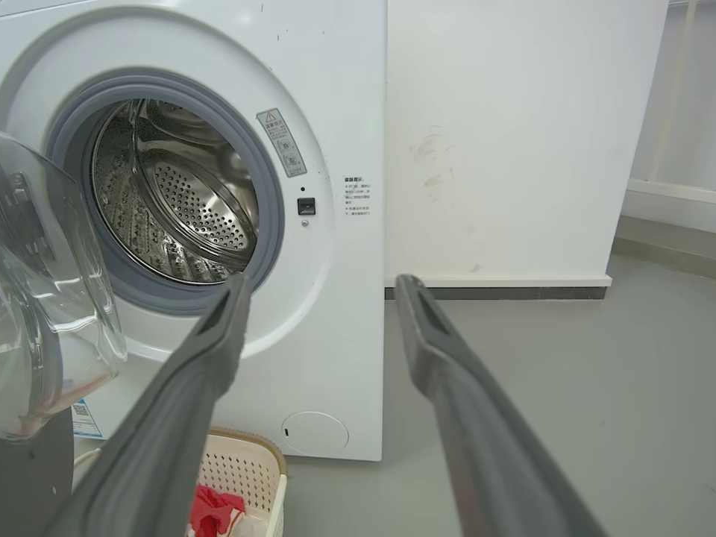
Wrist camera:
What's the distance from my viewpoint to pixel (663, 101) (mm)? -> That's 1351 millimetres.
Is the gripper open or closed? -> The gripper is open, with a gap between its two fingers.
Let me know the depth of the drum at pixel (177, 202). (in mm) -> That's 843 millimetres.
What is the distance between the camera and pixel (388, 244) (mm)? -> It's 1097 millimetres away.
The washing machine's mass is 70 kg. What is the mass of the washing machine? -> The washing machine's mass is 70 kg.
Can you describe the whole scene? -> A two-fingered grey gripper faces a white front-loading washing machine whose round door is swung open, showing a shiny metal interior. A light-coloured basket holding red and white fabric sits on the floor in front of it. To the right are a plain white panel with some scuff marks and a stretch of smooth grey floor.
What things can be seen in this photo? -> A white front-loading washing machine, a basket with red and white fabric in it, a white panel, a grey floor and two grey gripper fingers are in view.
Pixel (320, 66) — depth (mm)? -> It's 382 millimetres away.
